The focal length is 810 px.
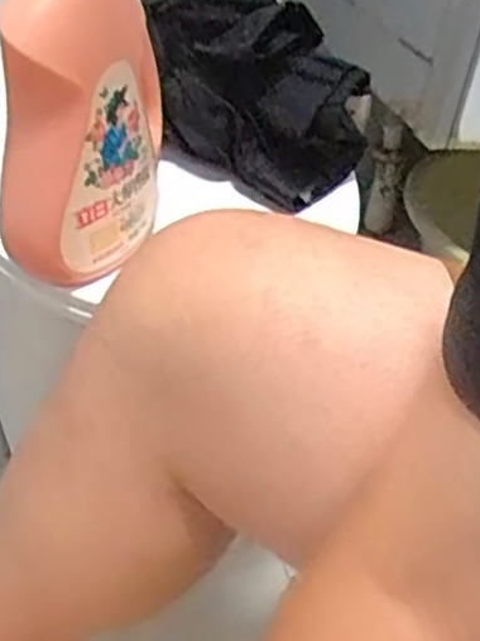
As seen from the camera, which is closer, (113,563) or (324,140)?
(113,563)

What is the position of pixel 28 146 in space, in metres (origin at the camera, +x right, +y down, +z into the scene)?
(-0.122, -0.101, 0.464)

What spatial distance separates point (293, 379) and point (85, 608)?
0.688 ft

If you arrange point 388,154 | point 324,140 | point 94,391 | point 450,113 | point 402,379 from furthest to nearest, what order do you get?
1. point 388,154
2. point 450,113
3. point 324,140
4. point 94,391
5. point 402,379

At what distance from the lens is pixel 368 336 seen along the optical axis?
0.388m

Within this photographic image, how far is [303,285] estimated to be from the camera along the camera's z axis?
1.292 ft

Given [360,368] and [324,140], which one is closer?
[360,368]

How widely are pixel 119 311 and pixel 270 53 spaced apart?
287 millimetres

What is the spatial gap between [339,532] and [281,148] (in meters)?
0.336

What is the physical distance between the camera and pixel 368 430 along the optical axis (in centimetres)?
38.0

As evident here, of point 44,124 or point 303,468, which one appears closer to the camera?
point 303,468

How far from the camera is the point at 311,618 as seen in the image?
0.367 meters

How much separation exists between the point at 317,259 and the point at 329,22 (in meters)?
0.750

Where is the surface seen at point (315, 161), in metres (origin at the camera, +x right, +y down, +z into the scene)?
(0.058, -0.123, 0.628)

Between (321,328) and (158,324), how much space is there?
3.29 inches

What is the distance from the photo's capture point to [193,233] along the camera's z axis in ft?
1.384

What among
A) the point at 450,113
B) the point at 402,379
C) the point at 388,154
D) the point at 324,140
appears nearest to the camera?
the point at 402,379

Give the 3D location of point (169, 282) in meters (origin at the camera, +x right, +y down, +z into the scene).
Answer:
(-0.035, -0.019, 0.407)

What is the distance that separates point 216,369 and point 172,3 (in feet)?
1.335

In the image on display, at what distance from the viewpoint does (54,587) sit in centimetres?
48.2

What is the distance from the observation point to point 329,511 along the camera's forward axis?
0.386m

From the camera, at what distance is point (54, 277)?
1.718 feet

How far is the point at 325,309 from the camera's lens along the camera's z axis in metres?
0.390
